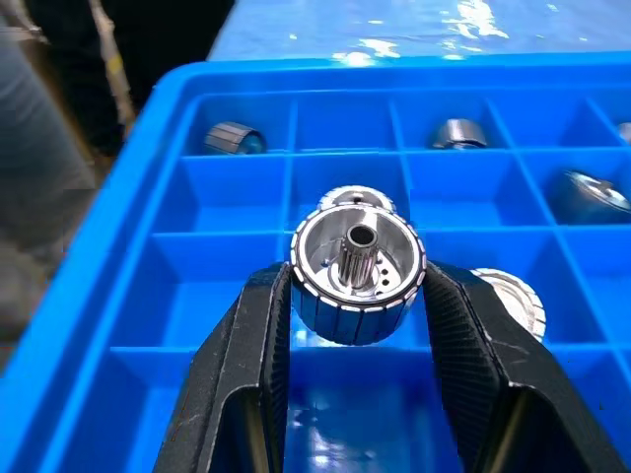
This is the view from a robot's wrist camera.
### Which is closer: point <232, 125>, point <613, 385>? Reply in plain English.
Of point <232, 125> and point <613, 385>, the lower depth value goes to point <613, 385>.

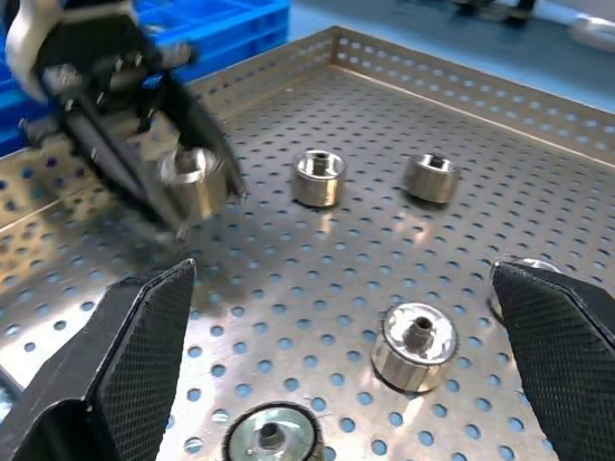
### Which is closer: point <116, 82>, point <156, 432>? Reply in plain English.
Of point <116, 82> and point <156, 432>, the lower depth value goes to point <156, 432>.

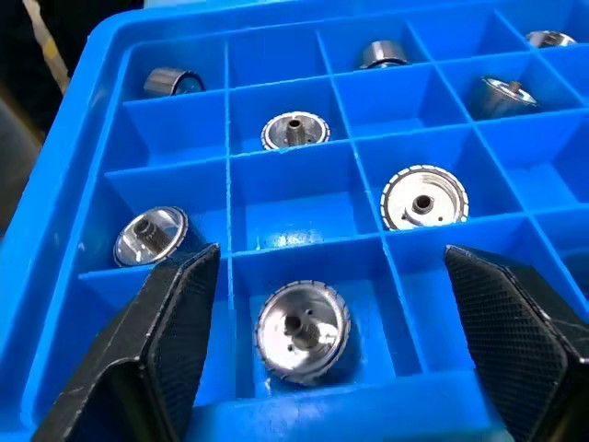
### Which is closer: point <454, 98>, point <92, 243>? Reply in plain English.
Of point <454, 98> and point <92, 243>, the lower depth value goes to point <92, 243>.

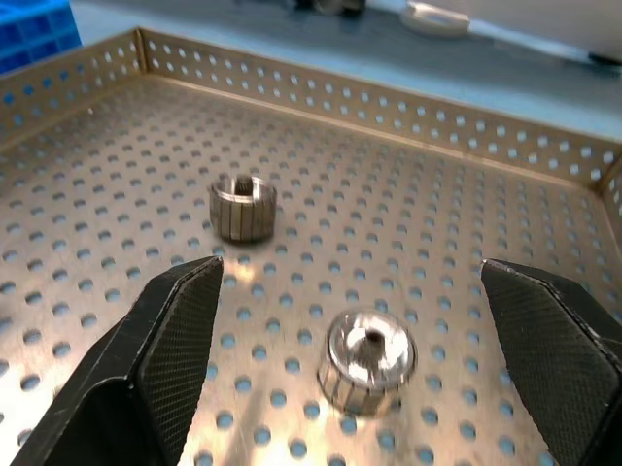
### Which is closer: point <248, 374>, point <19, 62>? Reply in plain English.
Of point <248, 374> and point <19, 62>, the lower depth value goes to point <248, 374>.

